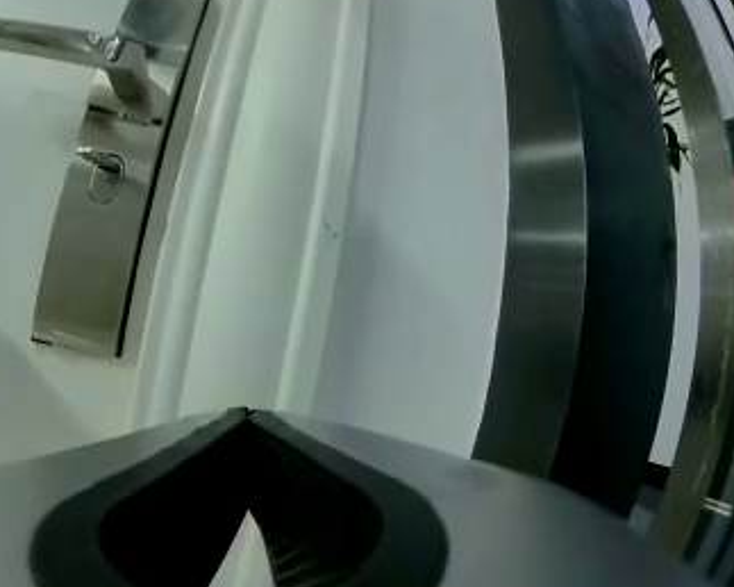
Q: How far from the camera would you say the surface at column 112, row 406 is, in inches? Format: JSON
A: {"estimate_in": 8.0}
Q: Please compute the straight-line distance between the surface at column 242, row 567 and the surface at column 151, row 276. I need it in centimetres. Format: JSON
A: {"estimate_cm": 22.4}
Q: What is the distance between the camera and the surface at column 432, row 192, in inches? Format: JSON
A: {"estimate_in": 11.9}
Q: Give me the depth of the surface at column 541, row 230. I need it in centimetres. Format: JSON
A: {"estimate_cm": 32.1}
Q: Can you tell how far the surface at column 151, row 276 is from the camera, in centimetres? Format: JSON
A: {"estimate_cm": 20.6}
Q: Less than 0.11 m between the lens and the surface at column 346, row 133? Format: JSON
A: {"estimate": false}
